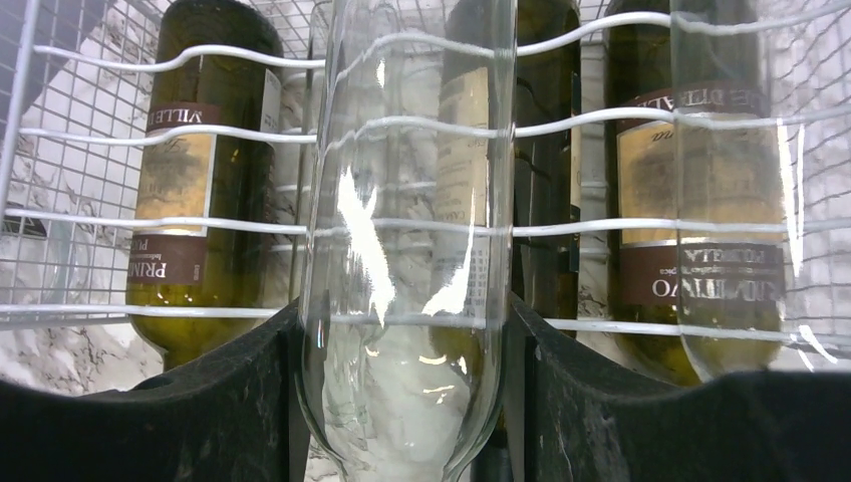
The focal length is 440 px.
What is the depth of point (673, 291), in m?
0.190
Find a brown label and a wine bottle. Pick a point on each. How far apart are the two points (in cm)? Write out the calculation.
Brown label: pixel (167, 255), depth: about 22.8 cm
Wine bottle: pixel (636, 44), depth: about 21.7 cm
Gap across the image: about 26.5 cm
Depth gap = 22.8 - 21.7 = 1.1 cm
Total distance = sqrt(gap across the image^2 + depth gap^2) = sqrt(26.5^2 + 1.1^2) = 26.5 cm
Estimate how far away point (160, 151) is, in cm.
23.7
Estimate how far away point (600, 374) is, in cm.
7.7
